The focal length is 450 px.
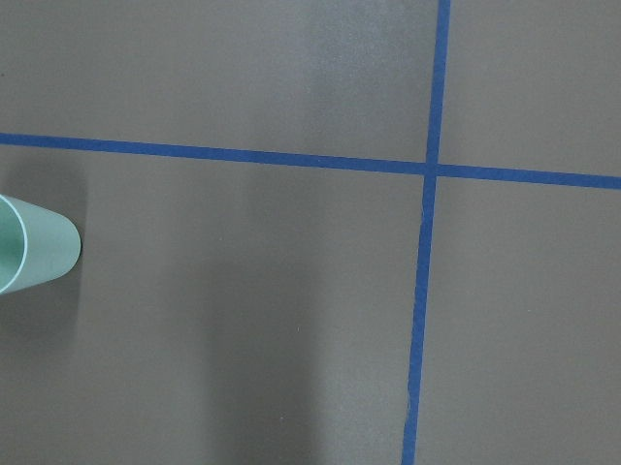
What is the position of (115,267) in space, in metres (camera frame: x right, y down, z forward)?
(-0.169, 0.032, 0.388)

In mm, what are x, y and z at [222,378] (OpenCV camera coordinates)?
(-75, 126, 381)

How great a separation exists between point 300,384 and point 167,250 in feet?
0.529

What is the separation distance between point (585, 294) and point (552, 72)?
190 millimetres

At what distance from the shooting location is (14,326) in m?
0.389

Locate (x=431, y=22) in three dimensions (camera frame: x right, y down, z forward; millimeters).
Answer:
(103, -179, 384)

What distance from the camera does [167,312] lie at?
1.263 feet

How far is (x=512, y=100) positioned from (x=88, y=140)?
367 mm

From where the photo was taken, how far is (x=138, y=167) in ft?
1.280

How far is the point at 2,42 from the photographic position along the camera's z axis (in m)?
0.399

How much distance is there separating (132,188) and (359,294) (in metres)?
0.217

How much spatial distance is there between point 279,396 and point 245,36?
31.2cm

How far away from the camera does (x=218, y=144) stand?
15.28 inches

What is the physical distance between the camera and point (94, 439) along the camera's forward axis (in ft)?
1.256

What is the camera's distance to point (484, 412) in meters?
0.371

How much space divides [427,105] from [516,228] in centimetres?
12.8

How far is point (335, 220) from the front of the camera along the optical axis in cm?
38.2

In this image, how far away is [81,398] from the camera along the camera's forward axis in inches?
15.15
